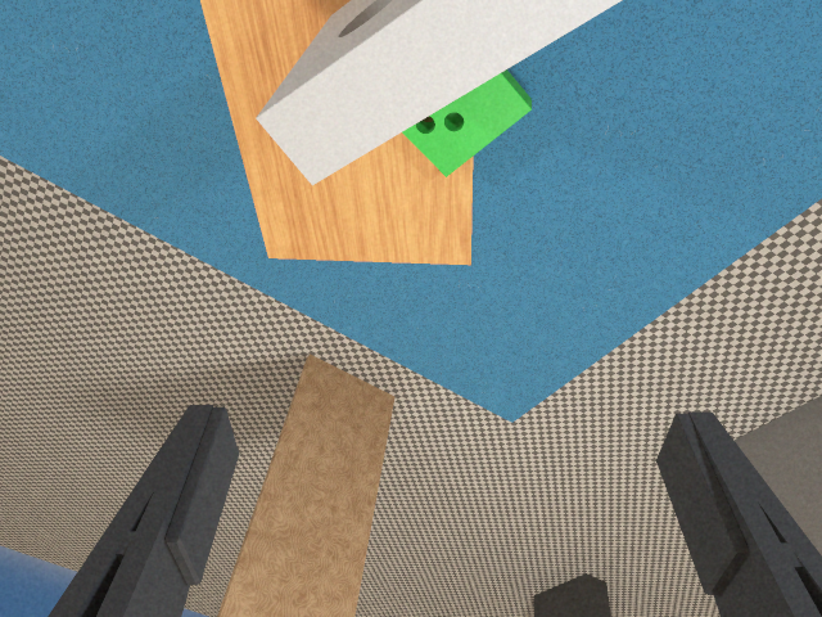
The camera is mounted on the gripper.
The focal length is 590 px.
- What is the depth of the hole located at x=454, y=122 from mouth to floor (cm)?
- around 1.6 cm
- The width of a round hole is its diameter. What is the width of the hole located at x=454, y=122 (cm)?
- around 1.8 cm
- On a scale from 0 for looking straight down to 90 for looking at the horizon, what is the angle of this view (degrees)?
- around 43°
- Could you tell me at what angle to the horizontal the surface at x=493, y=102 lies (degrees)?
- around 0°
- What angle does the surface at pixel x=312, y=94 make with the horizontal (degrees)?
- around 0°
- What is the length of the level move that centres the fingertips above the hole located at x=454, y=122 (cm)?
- around 13.6 cm
